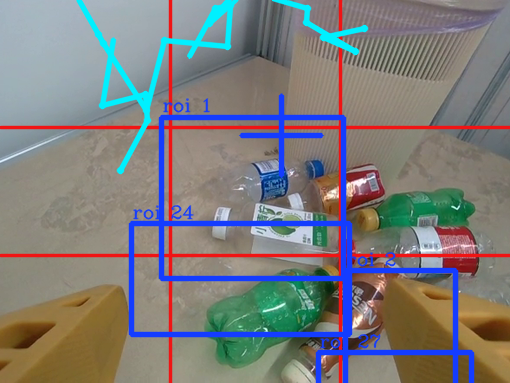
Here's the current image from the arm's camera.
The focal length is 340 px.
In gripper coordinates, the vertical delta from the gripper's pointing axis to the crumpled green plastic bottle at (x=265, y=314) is 184 mm down.
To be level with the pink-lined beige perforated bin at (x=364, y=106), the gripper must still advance 361 mm.
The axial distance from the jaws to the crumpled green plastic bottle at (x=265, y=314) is 155 mm.
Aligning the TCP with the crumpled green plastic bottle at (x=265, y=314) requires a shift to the right.
